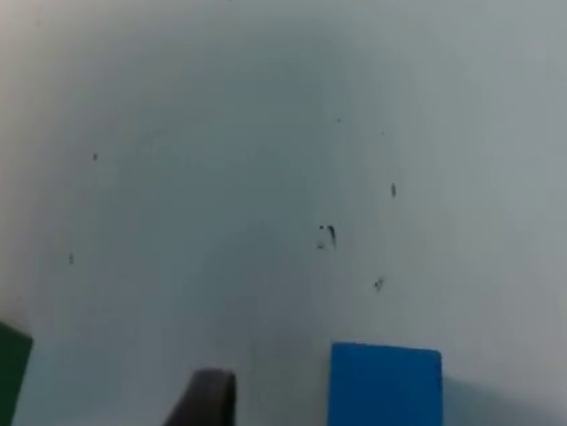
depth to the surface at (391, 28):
489 millimeters.
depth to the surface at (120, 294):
446 millimeters.
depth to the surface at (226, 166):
468 millimeters.
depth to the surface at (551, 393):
394 millimeters.
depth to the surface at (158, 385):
423 millimeters.
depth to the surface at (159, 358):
428 millimeters.
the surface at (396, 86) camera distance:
473 millimeters.
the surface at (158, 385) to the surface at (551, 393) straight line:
195 millimeters.
